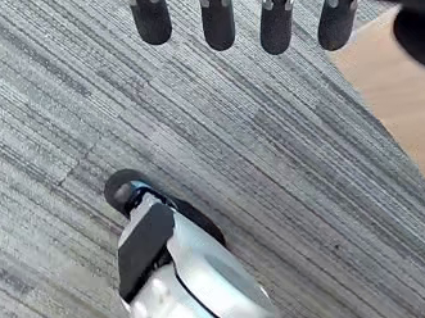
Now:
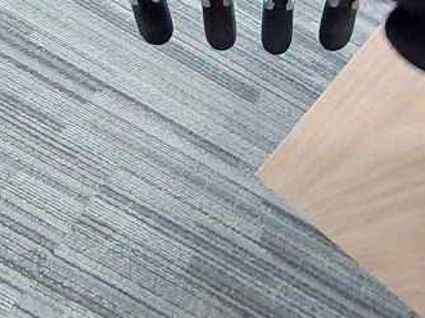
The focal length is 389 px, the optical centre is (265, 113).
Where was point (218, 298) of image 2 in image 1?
[275, 145]
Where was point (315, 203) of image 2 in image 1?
[376, 84]
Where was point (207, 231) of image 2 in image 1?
[272, 91]
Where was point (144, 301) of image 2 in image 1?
[217, 135]
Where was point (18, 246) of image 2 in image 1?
[120, 72]
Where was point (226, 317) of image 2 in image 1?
[279, 160]
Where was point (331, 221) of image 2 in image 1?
[386, 102]
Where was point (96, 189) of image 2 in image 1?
[184, 36]
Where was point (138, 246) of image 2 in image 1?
[215, 91]
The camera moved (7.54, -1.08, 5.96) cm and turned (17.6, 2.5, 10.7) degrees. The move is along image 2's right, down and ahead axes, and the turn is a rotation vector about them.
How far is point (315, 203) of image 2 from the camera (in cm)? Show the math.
Match in image 1: (376, 84)
Lens distortion: small
Without the rotation = (376, 84) rotated by (-17.6, -2.5, -10.7) degrees = (363, 185)
Disparity in x = 363 - 315 = 48 px
Pixels from centre = 363 - 265 = 98 px
Depth = (focal length × move right - pixels from centre × move ahead) / disparity = (389 × 7.54 - 98 × 5.96) / 48 = (2933.06 - 584.08) / 48 = 2348.98 / 48 = 48.9 cm
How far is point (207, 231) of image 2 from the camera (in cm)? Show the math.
Match in image 1: (272, 91)
Lens distortion: small
Without the rotation = (272, 91) rotated by (-17.6, -2.5, -10.7) degrees = (262, 213)
Disparity in x = 262 - 207 = 55 px
Pixels from centre = 262 - 265 = -3 px
Depth = (focal length × move right - pixels from centre × move ahead) / disparity = (389 × 7.54 - (-3) × 5.96) / 55 = (2933.06 - (-17.88)) / 55 = 2950.94 / 55 = 53.7 cm
